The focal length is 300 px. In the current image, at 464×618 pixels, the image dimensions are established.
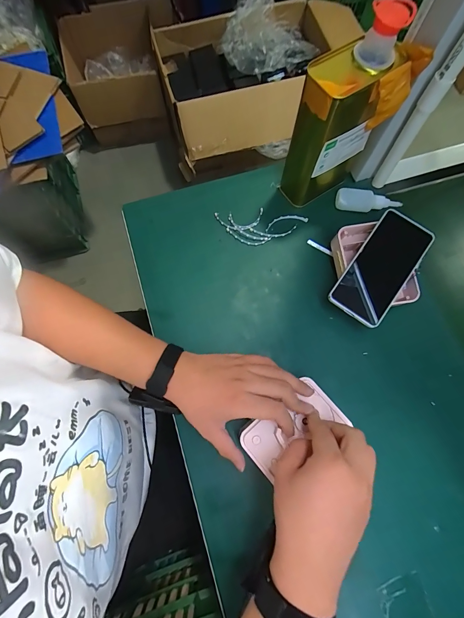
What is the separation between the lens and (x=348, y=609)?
1.200 ft

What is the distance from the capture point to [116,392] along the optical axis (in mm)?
421

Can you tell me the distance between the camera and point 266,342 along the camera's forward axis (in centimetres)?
46.9

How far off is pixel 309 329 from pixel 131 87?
49.91 inches

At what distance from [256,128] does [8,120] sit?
74.9 cm

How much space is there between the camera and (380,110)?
37.3 cm

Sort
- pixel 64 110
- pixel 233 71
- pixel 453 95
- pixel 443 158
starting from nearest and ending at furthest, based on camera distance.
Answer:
pixel 443 158 → pixel 64 110 → pixel 233 71 → pixel 453 95

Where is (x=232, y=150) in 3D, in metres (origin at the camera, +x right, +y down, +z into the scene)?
(0.003, -0.585, 1.104)

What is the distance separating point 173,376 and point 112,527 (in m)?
0.193

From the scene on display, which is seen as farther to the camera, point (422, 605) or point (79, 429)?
point (422, 605)

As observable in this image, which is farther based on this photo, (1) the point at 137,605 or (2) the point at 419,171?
(2) the point at 419,171

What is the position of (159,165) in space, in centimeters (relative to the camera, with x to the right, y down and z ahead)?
(-34.8, -68.9, 144.1)

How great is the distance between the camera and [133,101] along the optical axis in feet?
4.066

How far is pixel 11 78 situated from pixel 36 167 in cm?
27.4

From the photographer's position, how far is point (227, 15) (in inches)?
43.58

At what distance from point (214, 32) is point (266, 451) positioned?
1.464 metres

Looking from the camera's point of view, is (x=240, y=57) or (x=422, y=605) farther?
(x=240, y=57)

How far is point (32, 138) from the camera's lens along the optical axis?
83.9 centimetres

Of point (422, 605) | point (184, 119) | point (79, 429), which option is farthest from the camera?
point (184, 119)

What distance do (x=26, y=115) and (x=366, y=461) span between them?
114.3 centimetres

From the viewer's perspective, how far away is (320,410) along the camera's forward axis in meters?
0.390

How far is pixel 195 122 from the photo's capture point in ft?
3.429

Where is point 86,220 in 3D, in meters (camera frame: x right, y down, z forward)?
(-0.635, -0.388, 1.307)
